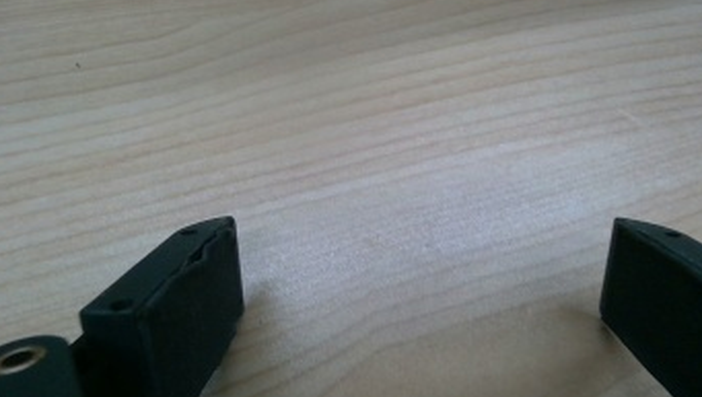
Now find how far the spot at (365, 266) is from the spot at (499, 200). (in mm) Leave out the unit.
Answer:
40
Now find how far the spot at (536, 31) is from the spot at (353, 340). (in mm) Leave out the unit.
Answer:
119
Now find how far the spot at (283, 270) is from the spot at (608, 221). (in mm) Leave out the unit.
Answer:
84
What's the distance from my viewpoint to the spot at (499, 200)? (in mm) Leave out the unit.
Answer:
117
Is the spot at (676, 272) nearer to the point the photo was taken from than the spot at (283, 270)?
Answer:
yes
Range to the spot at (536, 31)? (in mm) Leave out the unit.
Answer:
150
